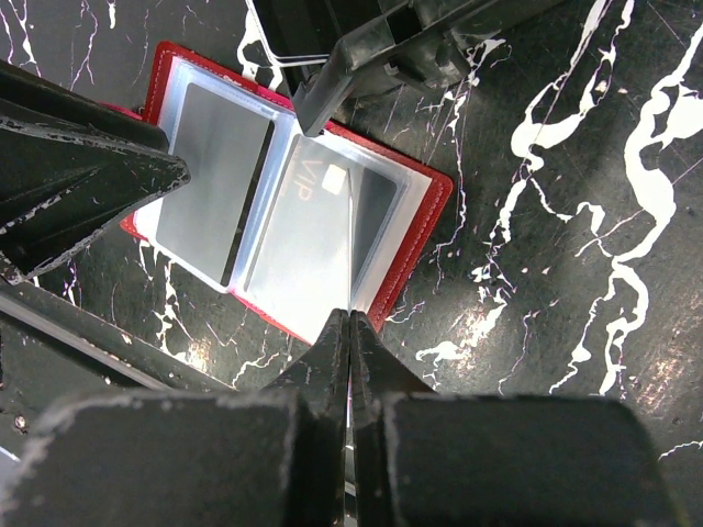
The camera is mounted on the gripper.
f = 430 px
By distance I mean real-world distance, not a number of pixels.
**Checking: how far is point (503, 284) from point (113, 298)? Roughly is fine.**
Roughly 23 centimeters.

**How far away from the viewer does point (649, 223) sit? Roughly is fine.**
Somewhere near 16 centimeters.

**When you look at this photo, can you tell me which of the two, point (113, 298) or point (483, 272), is positioned farther away from the camera that took it?**
The farther one is point (113, 298).

